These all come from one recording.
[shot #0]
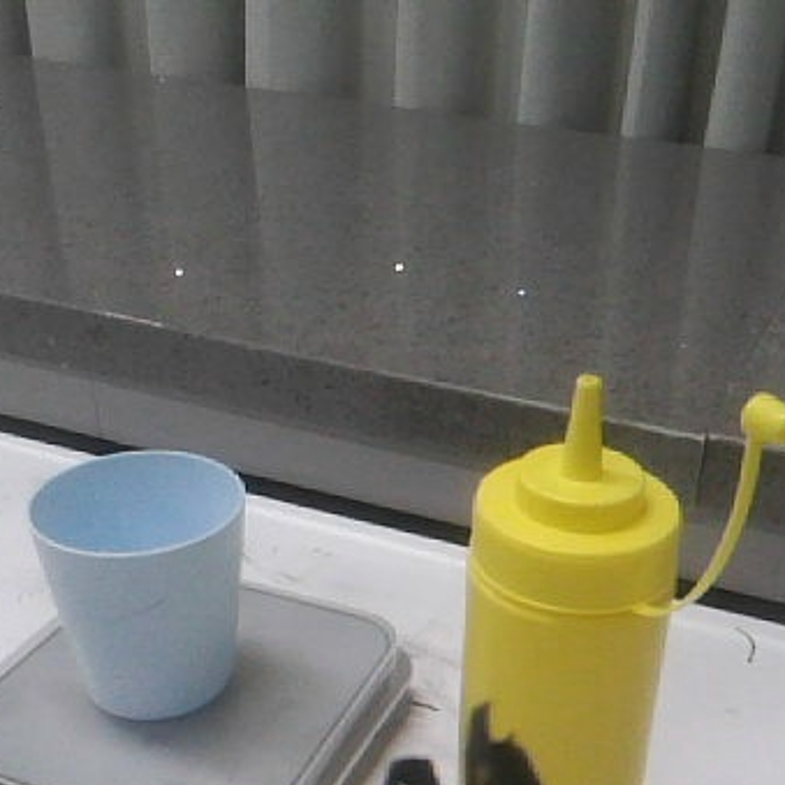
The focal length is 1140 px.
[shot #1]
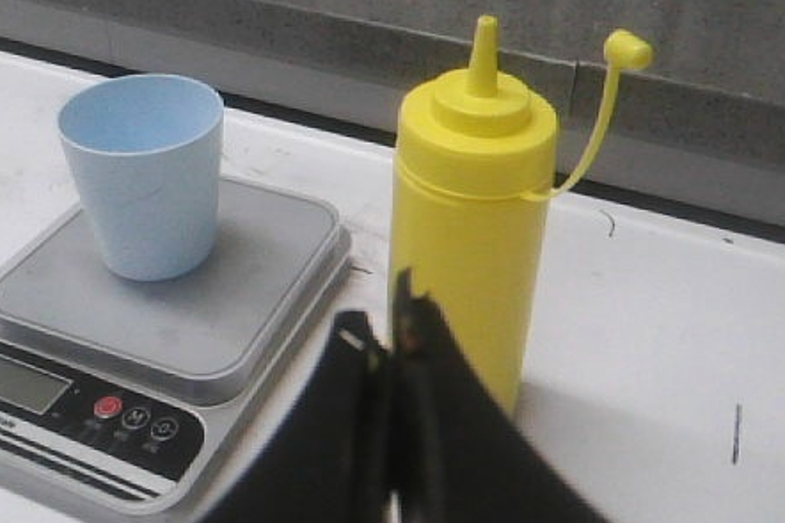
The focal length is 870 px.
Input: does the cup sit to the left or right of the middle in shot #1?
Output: Left
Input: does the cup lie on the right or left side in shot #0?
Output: Left
